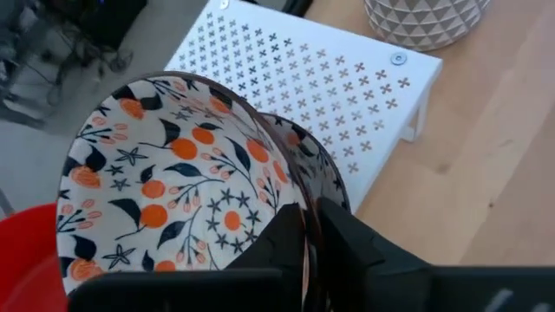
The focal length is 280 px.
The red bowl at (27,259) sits 19.5 cm from the camera.
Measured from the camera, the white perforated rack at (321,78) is 20.2 cm away.
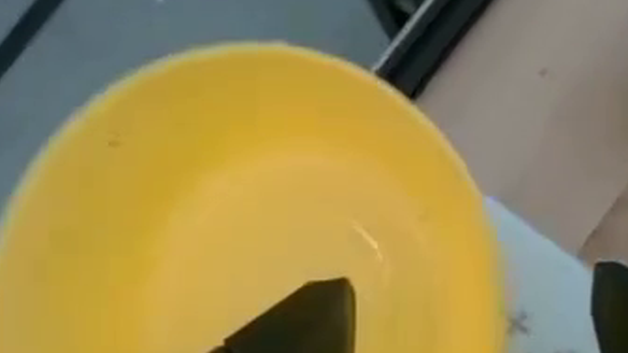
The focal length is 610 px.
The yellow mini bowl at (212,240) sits 17.7 cm from the camera.
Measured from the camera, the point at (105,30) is 146.3 cm away.
